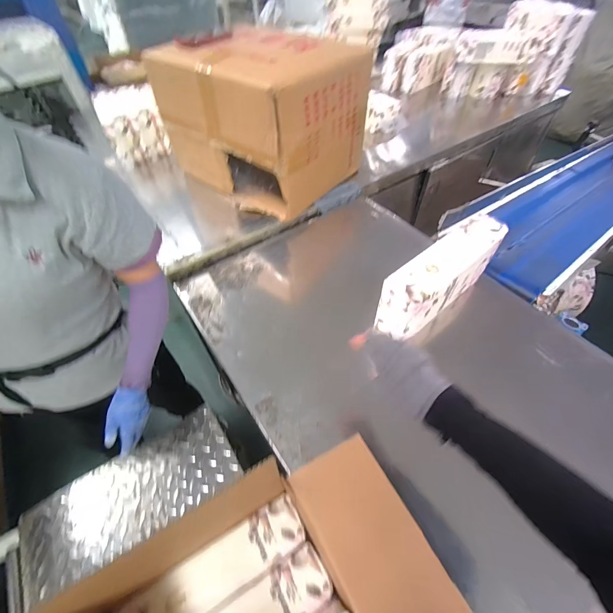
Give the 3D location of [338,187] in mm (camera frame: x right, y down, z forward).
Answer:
(112, -411, 1069)

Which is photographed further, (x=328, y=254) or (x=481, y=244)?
(x=328, y=254)

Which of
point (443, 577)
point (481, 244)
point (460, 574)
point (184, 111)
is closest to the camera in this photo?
point (443, 577)

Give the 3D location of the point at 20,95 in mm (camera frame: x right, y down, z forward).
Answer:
(-1281, -943, 1388)

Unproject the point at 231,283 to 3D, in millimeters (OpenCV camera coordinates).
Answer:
(-207, -62, 853)

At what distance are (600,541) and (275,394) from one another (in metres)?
0.50

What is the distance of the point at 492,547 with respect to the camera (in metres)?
0.51

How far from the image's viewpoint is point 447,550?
20.43 inches

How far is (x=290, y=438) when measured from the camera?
1.988ft

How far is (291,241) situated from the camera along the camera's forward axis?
3.648ft

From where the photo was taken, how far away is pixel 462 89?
59.64 inches

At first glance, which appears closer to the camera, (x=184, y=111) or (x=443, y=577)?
(x=443, y=577)

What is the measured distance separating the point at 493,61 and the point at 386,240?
3.613 ft

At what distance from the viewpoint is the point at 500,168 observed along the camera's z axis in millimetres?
1677

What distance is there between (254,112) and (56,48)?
54.54 inches

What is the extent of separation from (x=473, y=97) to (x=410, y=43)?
50.8 centimetres

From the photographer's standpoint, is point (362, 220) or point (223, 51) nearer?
point (223, 51)

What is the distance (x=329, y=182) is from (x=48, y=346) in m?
0.85

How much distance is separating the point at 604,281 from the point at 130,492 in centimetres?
255.6

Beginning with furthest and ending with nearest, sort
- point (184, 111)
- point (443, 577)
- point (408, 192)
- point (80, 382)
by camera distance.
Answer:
point (408, 192), point (184, 111), point (80, 382), point (443, 577)

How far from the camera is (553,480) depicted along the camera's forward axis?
33.9 cm

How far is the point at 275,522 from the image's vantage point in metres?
0.59

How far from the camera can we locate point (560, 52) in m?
1.39
